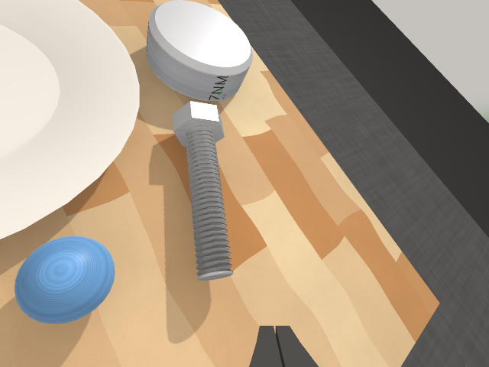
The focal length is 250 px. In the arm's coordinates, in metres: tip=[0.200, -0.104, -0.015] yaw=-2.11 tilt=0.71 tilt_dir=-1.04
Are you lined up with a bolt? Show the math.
Bolt: pixel (205, 186)
Spot straight below the gripper: (225, 333)
Gap right in the picture ~ -0.022 m
Gap up in the picture ~ 0.074 m
Picture right, in the arm's axes = (cos(yaw), sin(yaw)) = (cos(-2.11), sin(-2.11)) = (-0.513, -0.858)
Picture up, in the arm's axes = (-sin(yaw), cos(yaw)) = (0.858, -0.513)
Move = gap right * picture right + gap up * picture up = -0.022 * (-0.513, -0.858) + 0.074 * (0.858, -0.513) = (0.075, -0.019) m
New position = tip + move = (0.200, -0.104) + (0.075, -0.019) = (0.275, -0.123) m
Length of the move = sqrt(0.075**2 + (-0.019)**2) = 0.077 m
Lined up (within 0.02 m)? 0.077 >= 0.02, so no
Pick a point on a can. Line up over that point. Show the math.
Can: pixel (197, 50)
Spot straight below the gripper: (225, 333)
Gap right in the picture ~ -0.040 m
Gap up in the picture ~ 0.179 m
Picture right, in the arm's axes = (cos(yaw), sin(yaw)) = (cos(-2.11), sin(-2.11)) = (-0.513, -0.858)
Picture up, in the arm's axes = (-sin(yaw), cos(yaw)) = (0.858, -0.513)
Move = gap right * picture right + gap up * picture up = -0.040 * (-0.513, -0.858) + 0.179 * (0.858, -0.513) = (0.174, -0.058) m
New position = tip + move = (0.200, -0.104) + (0.174, -0.058) = (0.374, -0.162) m
Length of the move = sqrt(0.174**2 + (-0.058)**2) = 0.183 m
Lined up to begin with (within 0.02 m)? 0.183 >= 0.02, so no
